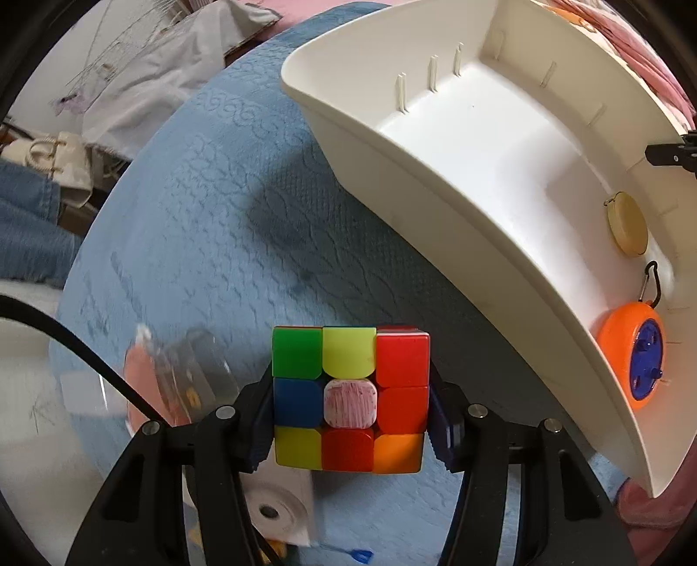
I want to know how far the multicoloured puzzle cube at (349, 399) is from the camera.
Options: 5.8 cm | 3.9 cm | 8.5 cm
8.5 cm

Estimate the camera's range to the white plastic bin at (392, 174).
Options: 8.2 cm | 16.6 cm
8.2 cm

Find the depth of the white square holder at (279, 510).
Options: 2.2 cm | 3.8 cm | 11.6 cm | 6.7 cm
11.6 cm

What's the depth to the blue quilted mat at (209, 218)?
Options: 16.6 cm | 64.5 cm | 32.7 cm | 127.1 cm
16.6 cm

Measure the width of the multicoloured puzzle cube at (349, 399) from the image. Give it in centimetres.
1.8 cm

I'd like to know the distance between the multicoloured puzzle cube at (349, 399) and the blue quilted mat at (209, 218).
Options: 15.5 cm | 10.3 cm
15.5 cm

